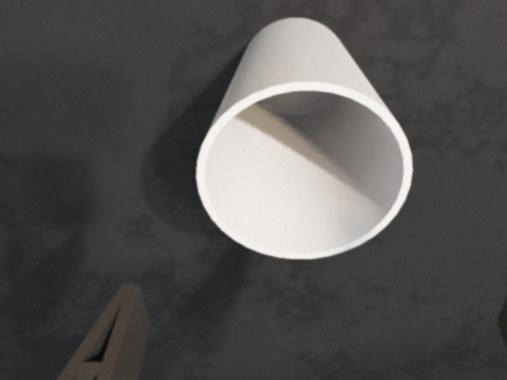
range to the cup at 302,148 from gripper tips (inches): 5.6
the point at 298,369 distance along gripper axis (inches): 6.6
